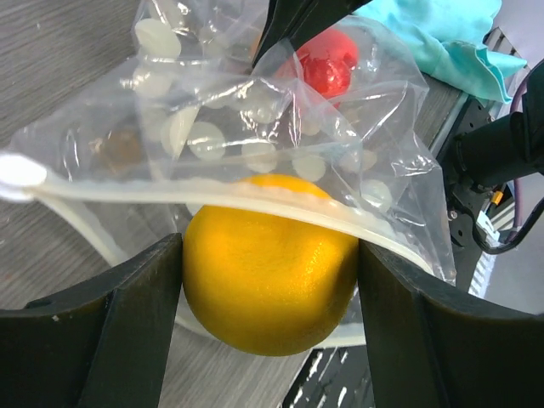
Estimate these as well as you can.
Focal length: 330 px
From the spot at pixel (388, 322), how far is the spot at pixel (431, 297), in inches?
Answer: Straight line: 0.9 in.
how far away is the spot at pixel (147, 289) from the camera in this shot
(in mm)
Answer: I'd estimate 102 mm.
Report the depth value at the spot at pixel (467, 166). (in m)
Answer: Somewhere near 0.339 m.
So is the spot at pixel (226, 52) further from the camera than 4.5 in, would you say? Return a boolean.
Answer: True
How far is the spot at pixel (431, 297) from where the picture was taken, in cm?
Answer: Its depth is about 8.1 cm.
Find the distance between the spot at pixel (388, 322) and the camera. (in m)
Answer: The depth is 0.100 m.
